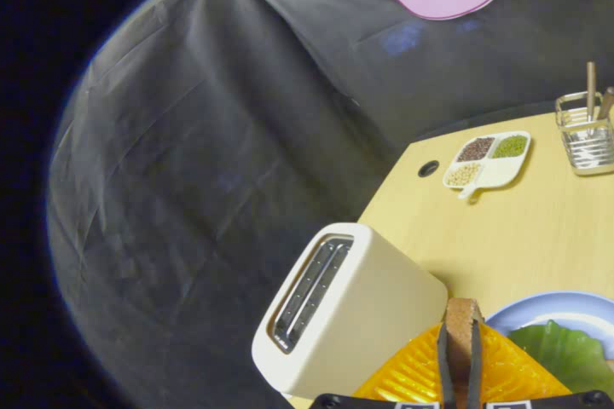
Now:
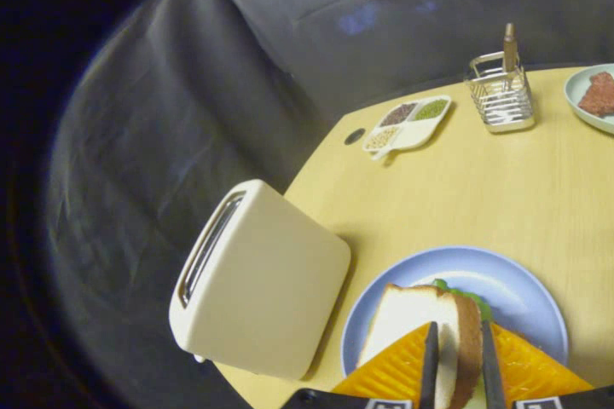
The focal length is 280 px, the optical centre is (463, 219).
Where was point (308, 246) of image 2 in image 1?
[413, 290]
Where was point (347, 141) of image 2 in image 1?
[421, 172]
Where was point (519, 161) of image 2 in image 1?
[609, 204]
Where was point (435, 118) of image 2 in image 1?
[518, 157]
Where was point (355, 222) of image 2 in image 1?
[446, 261]
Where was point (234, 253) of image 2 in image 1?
[342, 303]
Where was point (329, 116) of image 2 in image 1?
[394, 143]
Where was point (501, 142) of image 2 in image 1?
[587, 185]
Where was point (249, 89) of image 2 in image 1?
[309, 113]
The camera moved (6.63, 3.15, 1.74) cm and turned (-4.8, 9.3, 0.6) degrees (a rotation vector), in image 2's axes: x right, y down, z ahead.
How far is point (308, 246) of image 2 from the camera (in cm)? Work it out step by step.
In image 1: (413, 290)
Lens distortion: too large to triangulate
Depth by eye ≈ 26.3 cm
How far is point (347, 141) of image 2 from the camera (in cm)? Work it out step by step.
In image 1: (421, 172)
Lens distortion: too large to triangulate
Depth by eye ≈ 56.8 cm
